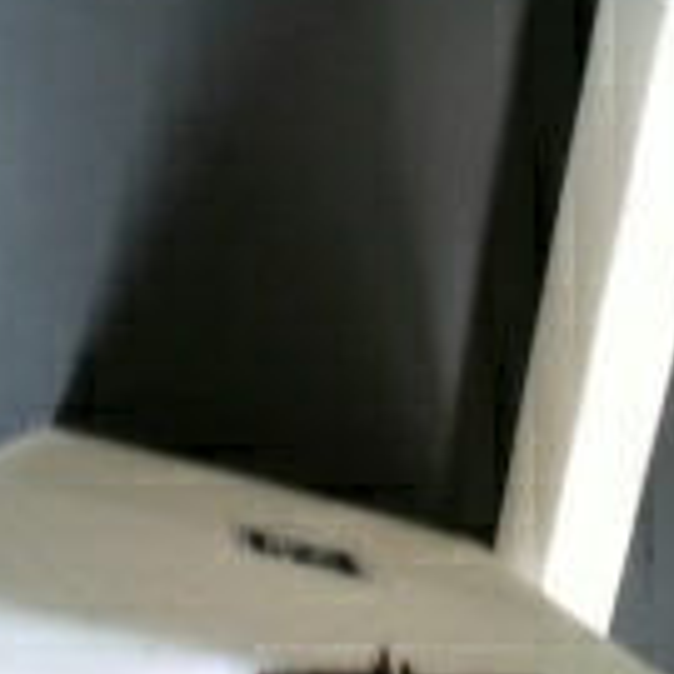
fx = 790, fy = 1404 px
From the lens, the surface at (491,337) is about two hundred fifteen millimetres away.
Measured from the camera, the surface at (431,421) is two hundred twenty millimetres away.
The 3D distance between the surface at (491,337) and the surface at (431,421) comes to twenty-one millimetres.
The camera sees the surface at (67,456) at a depth of one hundred ninety-nine millimetres.
By my estimate, the surface at (277,67) is one hundred ninety millimetres from the camera.
